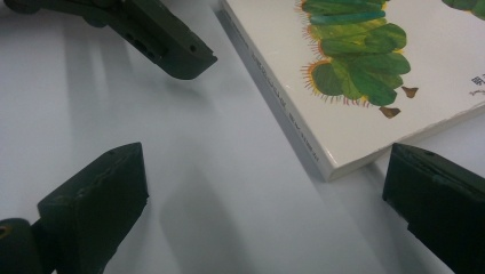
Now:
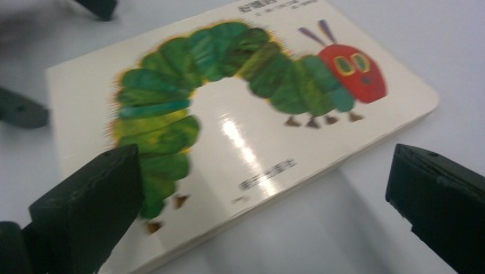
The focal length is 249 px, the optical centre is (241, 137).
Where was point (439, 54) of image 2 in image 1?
out of view
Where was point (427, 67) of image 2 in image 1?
out of view
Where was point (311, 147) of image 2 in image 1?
out of view
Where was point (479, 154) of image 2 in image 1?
out of view
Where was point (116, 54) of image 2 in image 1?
out of view
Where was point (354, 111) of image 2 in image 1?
out of view
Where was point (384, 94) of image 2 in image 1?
out of view
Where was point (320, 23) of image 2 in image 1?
out of view
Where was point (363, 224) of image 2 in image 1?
out of view
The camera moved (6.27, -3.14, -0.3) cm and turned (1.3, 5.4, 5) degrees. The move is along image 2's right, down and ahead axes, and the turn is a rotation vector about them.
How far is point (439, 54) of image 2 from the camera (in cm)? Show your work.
Match in image 1: out of view, so can't triangulate
Depth ≈ 15.1 cm
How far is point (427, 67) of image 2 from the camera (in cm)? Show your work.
Match in image 1: out of view, so can't triangulate
Depth ≈ 14.6 cm
